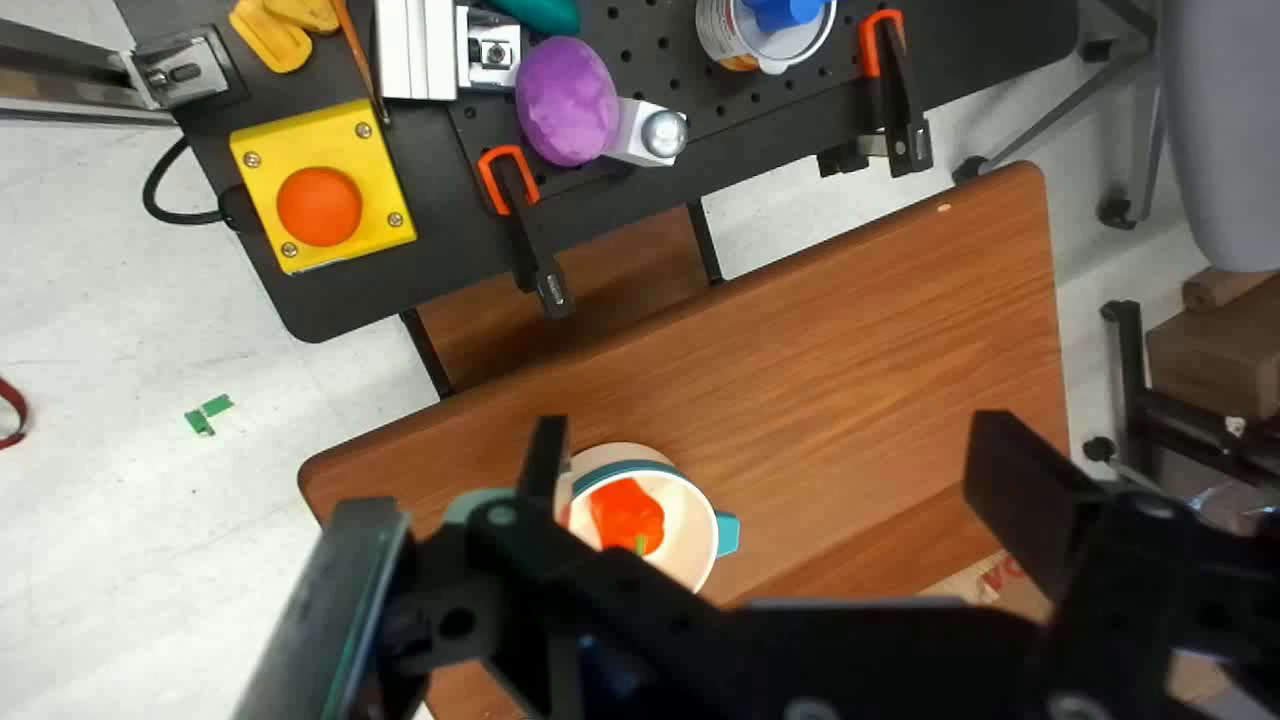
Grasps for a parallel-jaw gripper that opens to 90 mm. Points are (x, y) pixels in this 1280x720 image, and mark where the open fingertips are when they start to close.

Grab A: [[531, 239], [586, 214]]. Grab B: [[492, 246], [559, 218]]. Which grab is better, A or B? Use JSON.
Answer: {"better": "B", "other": "finger_hits_object"}

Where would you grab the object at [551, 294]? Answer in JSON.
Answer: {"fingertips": [[497, 246], [554, 221]]}

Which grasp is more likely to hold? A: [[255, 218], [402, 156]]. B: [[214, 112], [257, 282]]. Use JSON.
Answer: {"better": "A", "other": "slips"}

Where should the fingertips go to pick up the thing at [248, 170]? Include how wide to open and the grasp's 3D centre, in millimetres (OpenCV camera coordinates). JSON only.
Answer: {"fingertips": [[245, 207], [412, 166]], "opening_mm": 90, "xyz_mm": [-170, -97, 405]}

